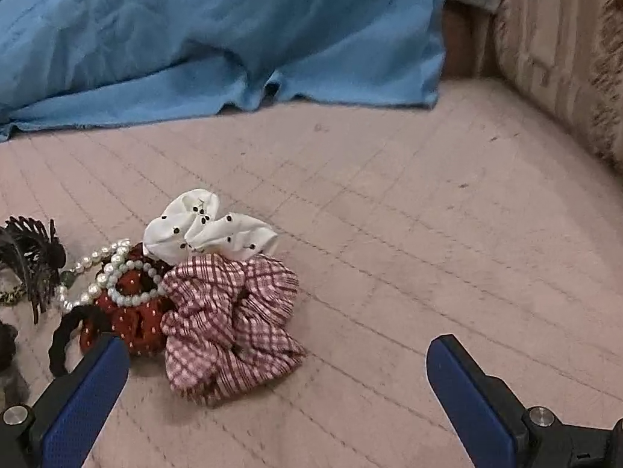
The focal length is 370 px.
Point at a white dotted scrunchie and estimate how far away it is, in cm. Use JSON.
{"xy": [209, 229], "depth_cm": 19.6}
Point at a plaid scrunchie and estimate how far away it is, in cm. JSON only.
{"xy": [231, 319], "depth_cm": 19.3}
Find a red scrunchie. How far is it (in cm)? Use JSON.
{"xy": [136, 324], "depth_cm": 19.0}
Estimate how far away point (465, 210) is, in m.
0.28
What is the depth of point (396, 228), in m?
0.27
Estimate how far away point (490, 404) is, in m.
0.07
